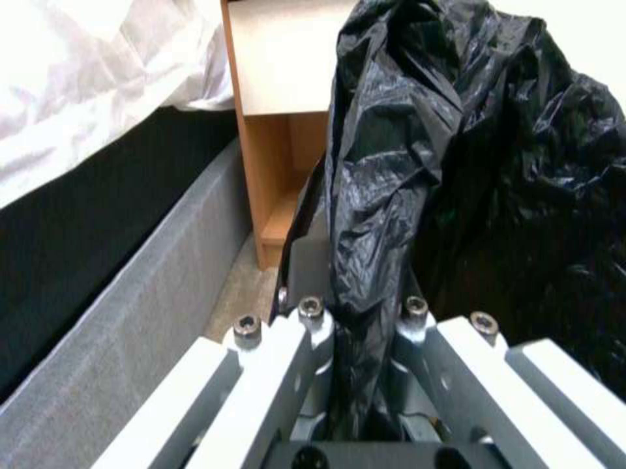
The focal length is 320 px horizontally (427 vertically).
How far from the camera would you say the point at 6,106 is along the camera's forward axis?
0.25 meters

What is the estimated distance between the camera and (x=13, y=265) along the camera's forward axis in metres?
0.31

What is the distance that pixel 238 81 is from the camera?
0.58 meters

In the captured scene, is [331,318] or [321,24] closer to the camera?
[331,318]

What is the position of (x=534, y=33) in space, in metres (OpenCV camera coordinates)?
(0.101, -0.068, 0.142)

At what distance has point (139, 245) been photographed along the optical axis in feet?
1.59

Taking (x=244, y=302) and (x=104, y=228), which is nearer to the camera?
(x=104, y=228)

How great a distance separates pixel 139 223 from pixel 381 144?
47.5cm

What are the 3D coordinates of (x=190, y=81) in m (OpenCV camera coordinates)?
(-0.207, -0.195, 0.538)

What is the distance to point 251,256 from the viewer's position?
0.79m

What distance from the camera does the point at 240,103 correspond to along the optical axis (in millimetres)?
598

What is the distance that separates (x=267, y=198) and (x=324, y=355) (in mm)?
674

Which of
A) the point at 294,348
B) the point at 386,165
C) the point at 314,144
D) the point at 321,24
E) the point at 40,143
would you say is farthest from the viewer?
the point at 314,144

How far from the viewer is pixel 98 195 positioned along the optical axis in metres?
0.41

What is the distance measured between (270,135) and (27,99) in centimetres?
52.0

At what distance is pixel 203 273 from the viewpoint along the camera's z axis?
61.3cm

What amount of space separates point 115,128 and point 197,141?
0.919 ft

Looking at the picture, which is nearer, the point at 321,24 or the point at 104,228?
the point at 104,228

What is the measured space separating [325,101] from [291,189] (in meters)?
0.34

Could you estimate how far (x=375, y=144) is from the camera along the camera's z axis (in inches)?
4.17

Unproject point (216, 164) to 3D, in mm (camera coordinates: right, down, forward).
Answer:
(-210, -115, 698)

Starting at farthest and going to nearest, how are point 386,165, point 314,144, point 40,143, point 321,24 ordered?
point 314,144, point 321,24, point 40,143, point 386,165

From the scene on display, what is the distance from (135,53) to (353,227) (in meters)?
0.39
